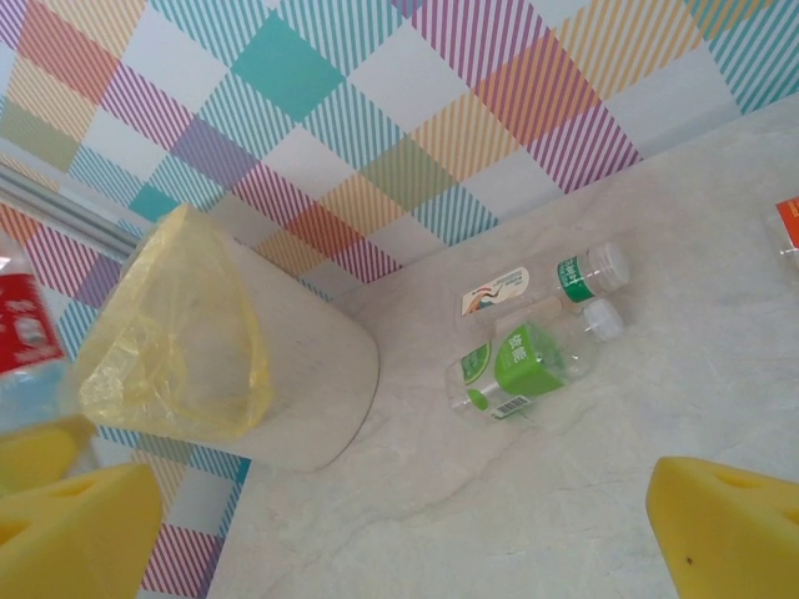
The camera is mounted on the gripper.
The white-capped green-labelled bottle at column 533, row 358 sideways from the fingers: how far?
(A) right by 4 inches
(B) left by 4 inches

(A) right by 4 inches

